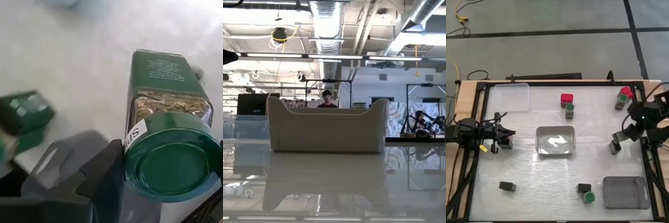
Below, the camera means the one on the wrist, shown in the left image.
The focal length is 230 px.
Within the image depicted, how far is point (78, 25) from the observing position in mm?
371

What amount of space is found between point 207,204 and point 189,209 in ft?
0.127

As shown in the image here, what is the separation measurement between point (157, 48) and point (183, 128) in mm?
264

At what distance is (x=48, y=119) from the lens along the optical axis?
410 mm

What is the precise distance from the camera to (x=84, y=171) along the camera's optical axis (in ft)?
0.249

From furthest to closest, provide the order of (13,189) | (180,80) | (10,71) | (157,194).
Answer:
(13,189) > (10,71) > (180,80) > (157,194)

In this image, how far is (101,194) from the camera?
0.072 meters

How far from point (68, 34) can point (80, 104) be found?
11.5 centimetres

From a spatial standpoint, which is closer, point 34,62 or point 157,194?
point 157,194

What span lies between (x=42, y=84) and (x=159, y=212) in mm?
292

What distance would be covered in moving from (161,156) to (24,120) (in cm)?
30.8

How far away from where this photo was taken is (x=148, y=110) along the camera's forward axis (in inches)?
4.14

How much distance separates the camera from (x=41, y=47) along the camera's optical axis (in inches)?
16.10

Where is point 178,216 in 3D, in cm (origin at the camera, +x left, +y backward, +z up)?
(-11.2, -36.7, -17.4)

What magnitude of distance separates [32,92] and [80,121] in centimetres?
9.5

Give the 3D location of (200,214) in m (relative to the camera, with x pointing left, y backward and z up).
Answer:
(-0.135, -0.331, -0.158)

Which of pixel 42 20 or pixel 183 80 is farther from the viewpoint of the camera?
pixel 42 20

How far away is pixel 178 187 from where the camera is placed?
0.094 meters

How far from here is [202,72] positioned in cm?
30.5

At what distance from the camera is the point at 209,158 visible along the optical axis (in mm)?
88

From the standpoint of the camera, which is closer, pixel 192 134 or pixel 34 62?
pixel 192 134

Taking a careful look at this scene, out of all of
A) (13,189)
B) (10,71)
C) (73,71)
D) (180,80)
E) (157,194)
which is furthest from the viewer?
(13,189)

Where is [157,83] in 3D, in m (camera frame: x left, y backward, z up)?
(-0.024, -0.118, 0.015)
